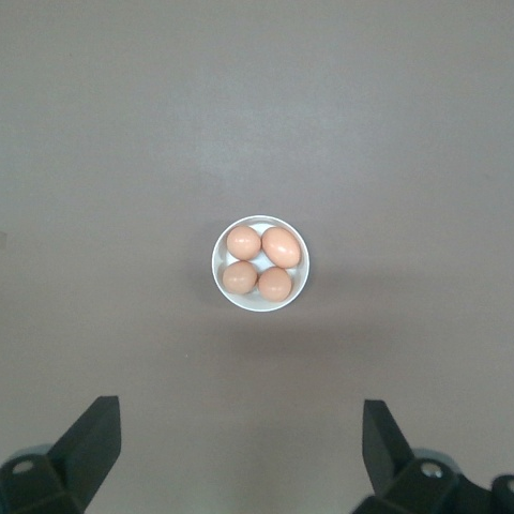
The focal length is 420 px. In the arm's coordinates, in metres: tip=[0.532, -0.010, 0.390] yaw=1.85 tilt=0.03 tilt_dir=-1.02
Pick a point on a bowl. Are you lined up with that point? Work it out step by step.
Bowl: pixel (260, 263)
Where the gripper would land: (270, 271)
Error right in the picture ≈ -0.013 m
Error up in the picture ≈ 0.006 m
Picture right, in the arm's axes = (cos(yaw), sin(yaw)) = (cos(1.85), sin(1.85)) = (-0.276, 0.961)
Picture up, in the arm's axes = (-sin(yaw), cos(yaw)) = (-0.961, -0.276)
Move = error right × picture right + error up × picture up = -0.013 × (-0.276, 0.961) + 0.006 × (-0.961, -0.276) = (-0.002, -0.014) m
New position = tip + move = (0.532, -0.010) + (-0.002, -0.014) = (0.530, -0.024) m
Length of the move = √((-0.002)² + (-0.014)²) = 0.014 m
Lined up (within 0.02 m)? 0.014 < 0.02, so yes
